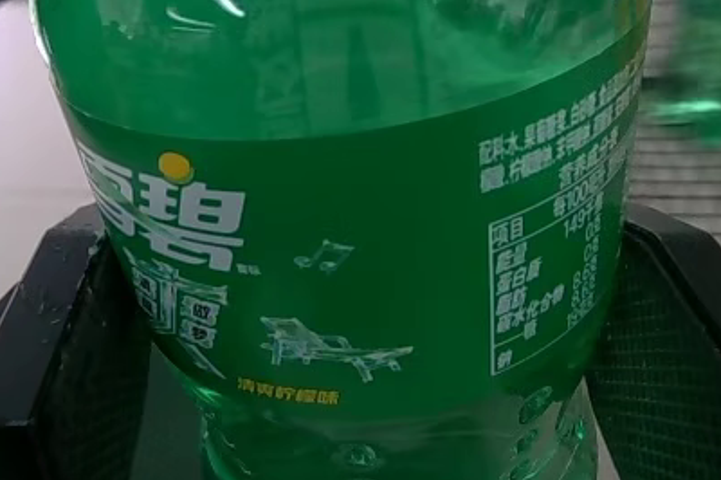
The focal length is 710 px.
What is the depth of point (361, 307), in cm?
6.1
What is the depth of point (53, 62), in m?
0.064
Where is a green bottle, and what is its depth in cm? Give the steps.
Position in the image: (352, 313)
Edges: (82, 155), (626, 155)
Size in pixels = 626 − 82 = 544 px
True size ≈ 5.0 cm
Distance from the camera = focal length × true size ÷ size in pixels = 710 × 5.0 ÷ 544 = 6.5 cm
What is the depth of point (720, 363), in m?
0.062
